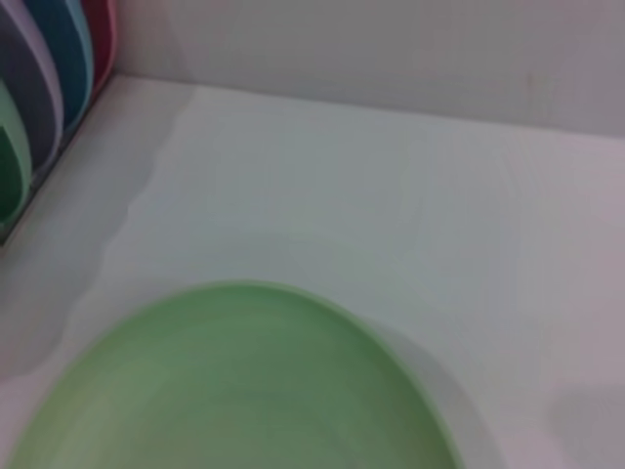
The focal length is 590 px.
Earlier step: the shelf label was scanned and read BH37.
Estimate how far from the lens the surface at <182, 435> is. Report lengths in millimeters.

280

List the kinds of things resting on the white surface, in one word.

Dishes

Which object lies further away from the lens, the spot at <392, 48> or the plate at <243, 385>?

spot at <392, 48>

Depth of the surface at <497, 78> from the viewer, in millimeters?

382

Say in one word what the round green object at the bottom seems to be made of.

Plastic

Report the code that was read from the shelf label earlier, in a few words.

It read BH37

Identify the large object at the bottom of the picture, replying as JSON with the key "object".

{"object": "green plate"}

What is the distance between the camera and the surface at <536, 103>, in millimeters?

390

